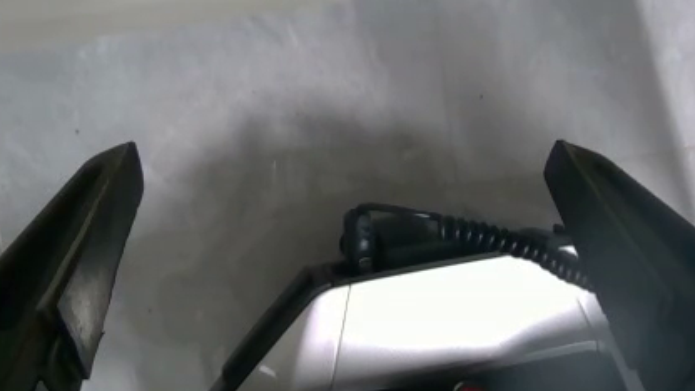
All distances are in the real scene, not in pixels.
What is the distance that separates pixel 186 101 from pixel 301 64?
0.14 metres

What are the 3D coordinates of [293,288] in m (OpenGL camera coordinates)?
(-0.049, -0.082, -0.484)

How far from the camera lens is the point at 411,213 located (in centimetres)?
49.1

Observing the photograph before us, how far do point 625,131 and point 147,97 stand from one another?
1.969 ft

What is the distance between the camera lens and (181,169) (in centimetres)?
63.7

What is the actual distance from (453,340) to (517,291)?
0.223ft

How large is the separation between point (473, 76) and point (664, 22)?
243 mm

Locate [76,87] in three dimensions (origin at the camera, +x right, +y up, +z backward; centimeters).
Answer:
(-31.0, 12.3, -59.5)

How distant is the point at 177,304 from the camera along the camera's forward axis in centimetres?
67.0

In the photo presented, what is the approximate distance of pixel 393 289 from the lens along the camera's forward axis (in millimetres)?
457

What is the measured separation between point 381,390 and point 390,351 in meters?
0.04

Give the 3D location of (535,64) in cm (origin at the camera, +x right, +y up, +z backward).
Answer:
(23.0, 16.2, -68.5)

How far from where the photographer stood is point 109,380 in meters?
0.68

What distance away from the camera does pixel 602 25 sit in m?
0.68

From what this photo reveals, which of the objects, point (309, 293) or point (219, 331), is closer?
point (309, 293)

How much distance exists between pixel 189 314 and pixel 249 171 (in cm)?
19.9

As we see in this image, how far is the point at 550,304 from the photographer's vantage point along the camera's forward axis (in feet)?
1.59

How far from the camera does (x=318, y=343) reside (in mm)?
456

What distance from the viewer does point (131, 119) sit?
614 mm

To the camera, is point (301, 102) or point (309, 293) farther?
point (301, 102)

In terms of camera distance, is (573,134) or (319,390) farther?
(573,134)
